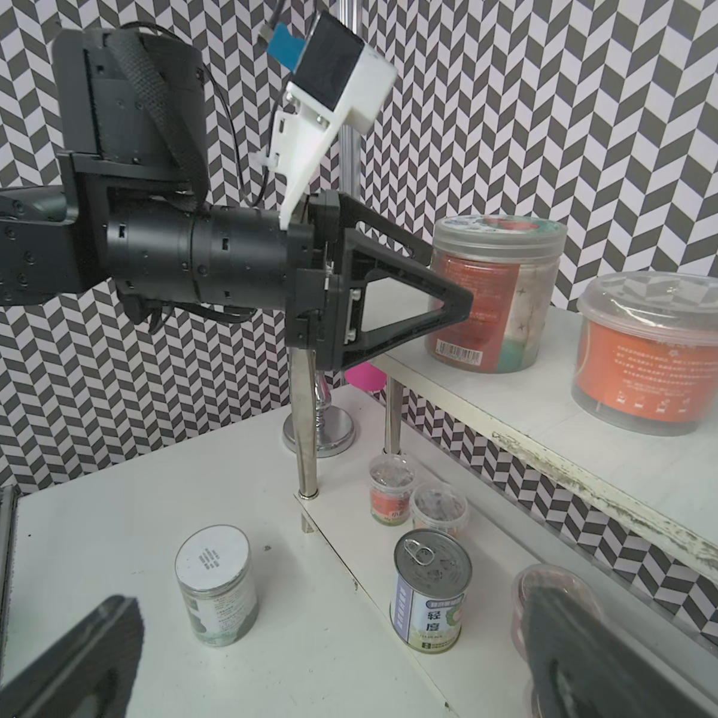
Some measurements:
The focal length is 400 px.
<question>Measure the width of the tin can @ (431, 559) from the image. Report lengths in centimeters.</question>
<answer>6.1 centimeters.</answer>
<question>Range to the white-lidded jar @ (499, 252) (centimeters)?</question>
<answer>24.3 centimeters.</answer>
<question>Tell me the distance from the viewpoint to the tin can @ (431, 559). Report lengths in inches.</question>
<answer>15.5 inches.</answer>
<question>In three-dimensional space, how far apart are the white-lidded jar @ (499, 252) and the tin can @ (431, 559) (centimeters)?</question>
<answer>28.2 centimeters.</answer>
